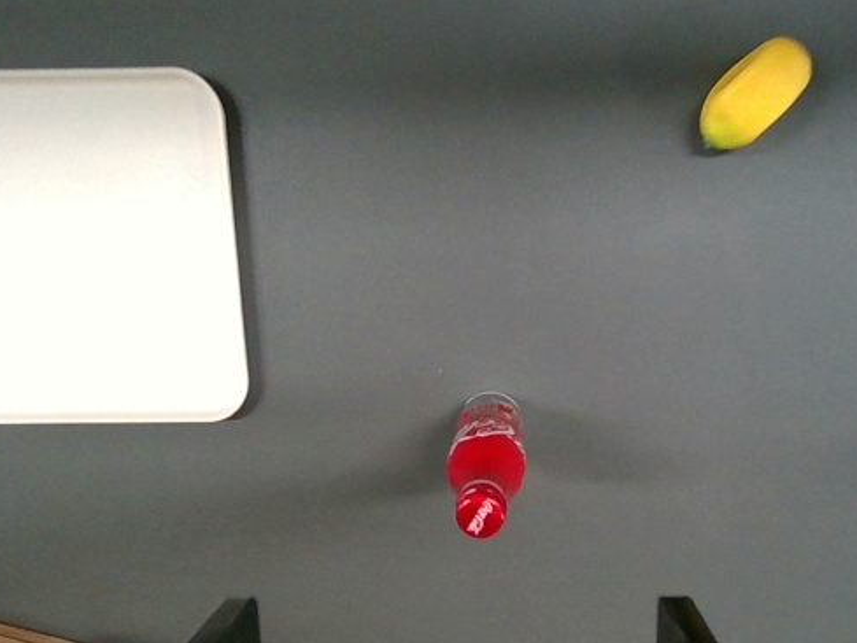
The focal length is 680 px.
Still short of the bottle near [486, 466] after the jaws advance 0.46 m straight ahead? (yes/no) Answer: no
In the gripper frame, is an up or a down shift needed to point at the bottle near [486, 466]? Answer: down
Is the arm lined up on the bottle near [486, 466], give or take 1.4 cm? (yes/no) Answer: no
